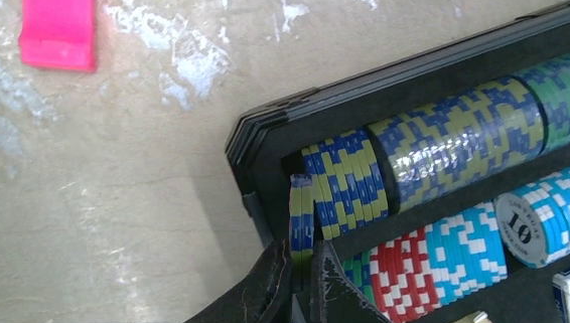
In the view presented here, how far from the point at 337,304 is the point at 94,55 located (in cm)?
16.0

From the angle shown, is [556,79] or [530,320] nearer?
[556,79]

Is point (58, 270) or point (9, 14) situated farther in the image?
point (58, 270)

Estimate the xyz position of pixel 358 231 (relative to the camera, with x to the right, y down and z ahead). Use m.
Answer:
(0.031, 0.029, 0.178)

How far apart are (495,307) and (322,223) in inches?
4.07

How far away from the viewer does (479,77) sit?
0.576 feet

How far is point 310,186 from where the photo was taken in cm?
13.8

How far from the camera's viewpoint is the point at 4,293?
0.213m

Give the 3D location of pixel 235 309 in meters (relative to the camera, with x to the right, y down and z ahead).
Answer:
(-0.010, 0.029, 0.085)

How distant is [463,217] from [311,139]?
2.98 inches

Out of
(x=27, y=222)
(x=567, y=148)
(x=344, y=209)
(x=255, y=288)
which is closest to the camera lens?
(x=255, y=288)

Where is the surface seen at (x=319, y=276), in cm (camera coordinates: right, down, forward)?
(0.9, 2.8, 10.5)

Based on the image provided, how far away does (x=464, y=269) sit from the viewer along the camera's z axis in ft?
0.569

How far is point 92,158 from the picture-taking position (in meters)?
0.207

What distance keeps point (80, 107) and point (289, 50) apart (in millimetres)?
98

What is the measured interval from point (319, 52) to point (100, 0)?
99 mm

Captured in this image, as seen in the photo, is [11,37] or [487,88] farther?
[11,37]

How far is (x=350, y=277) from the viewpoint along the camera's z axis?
6.88 inches

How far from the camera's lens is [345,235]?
6.96 inches

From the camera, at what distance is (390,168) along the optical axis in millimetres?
160

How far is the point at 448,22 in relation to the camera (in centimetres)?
22.1

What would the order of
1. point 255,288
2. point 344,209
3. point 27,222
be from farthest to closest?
point 27,222
point 344,209
point 255,288
